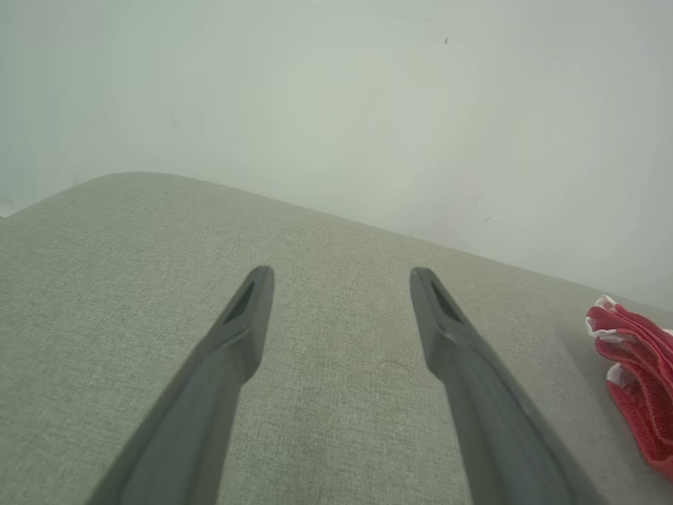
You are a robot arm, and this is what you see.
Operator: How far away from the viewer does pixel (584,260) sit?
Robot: 25.7 in
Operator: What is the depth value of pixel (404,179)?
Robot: 23.7 in
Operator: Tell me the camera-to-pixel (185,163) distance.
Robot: 24.1 in
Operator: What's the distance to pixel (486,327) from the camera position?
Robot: 12.0 in
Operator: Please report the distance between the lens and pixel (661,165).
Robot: 22.0 in
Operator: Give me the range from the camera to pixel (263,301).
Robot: 3.7 in
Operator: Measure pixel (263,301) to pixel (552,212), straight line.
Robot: 26.1 in
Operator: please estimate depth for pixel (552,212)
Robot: 24.1 in
